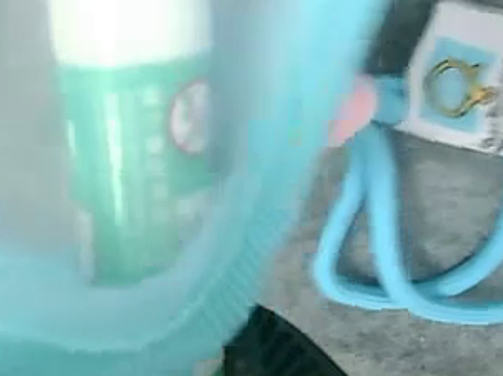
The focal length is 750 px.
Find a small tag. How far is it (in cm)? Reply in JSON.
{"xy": [478, 54], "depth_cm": 16.5}
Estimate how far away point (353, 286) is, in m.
0.195
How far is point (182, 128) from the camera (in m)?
0.104
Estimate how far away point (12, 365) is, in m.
0.099
